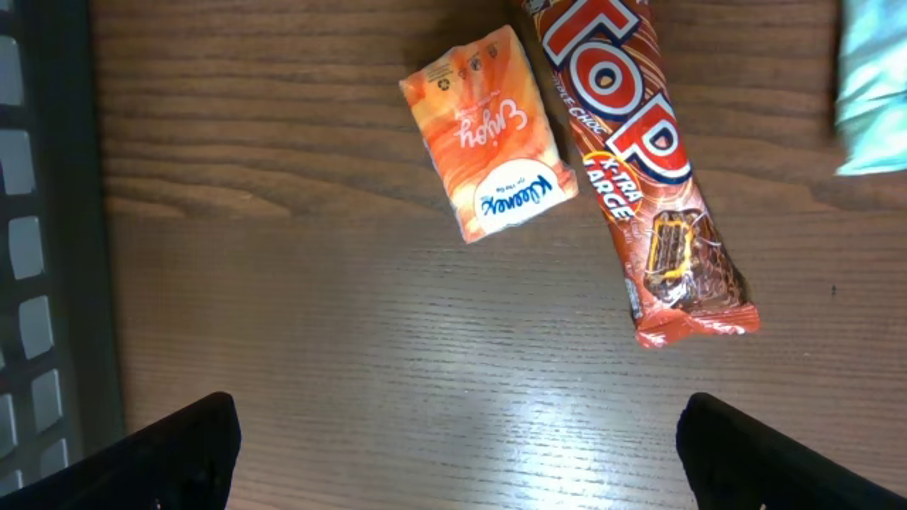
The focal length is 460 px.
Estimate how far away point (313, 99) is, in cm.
22.0
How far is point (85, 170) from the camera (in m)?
0.228
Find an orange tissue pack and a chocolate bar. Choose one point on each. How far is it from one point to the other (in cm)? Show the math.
Orange tissue pack: at (489, 140), depth ≈ 18.3 cm
Chocolate bar: at (645, 186), depth ≈ 18.8 cm
Gap across the image ≈ 6.7 cm
Depth gap = 18.8 - 18.3 = 0.5 cm
Straight-line distance = √(gap across the image² + depth gap²) = √(6.7² + 0.5²) = 6.7 cm
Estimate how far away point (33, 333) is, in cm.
20.1
